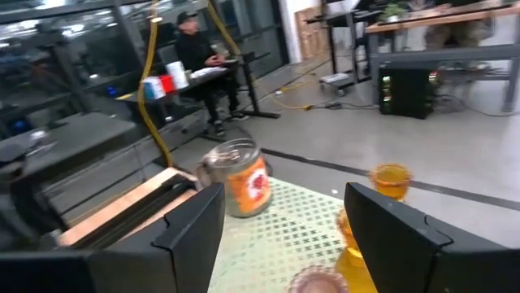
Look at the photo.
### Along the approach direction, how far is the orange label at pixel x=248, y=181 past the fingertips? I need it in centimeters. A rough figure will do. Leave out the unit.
22

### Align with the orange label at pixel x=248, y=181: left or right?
left

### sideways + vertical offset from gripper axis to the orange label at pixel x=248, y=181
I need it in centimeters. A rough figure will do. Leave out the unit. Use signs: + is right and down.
-3, 11

